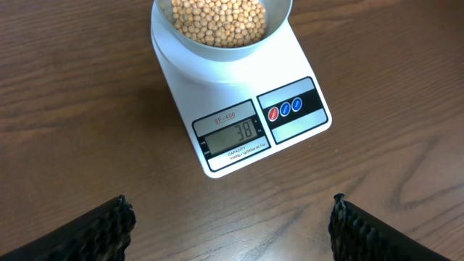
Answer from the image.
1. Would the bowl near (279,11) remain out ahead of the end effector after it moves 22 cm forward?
no
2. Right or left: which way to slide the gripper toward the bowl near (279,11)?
right
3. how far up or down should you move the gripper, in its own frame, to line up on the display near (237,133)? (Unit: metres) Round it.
0.04 down
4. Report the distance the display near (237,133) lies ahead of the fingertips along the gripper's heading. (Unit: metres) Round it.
0.14
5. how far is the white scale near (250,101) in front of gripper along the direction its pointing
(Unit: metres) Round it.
0.16
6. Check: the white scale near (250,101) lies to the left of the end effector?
no
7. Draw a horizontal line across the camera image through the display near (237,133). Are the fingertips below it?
yes
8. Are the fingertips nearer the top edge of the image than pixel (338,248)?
yes
